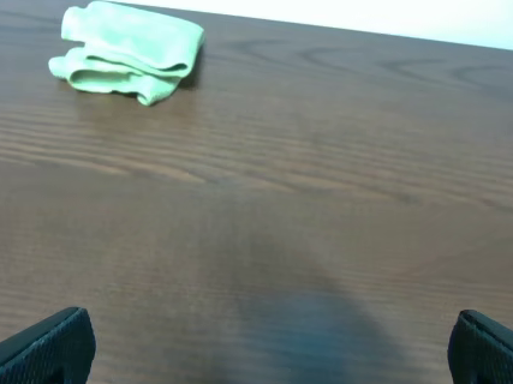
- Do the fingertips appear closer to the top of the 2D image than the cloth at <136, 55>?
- nope
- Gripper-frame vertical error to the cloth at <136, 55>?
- up 26 millimeters
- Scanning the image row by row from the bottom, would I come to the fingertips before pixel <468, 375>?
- nope
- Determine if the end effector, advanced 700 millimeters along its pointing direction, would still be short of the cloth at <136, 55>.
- nope
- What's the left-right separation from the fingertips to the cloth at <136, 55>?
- left 127 millimeters
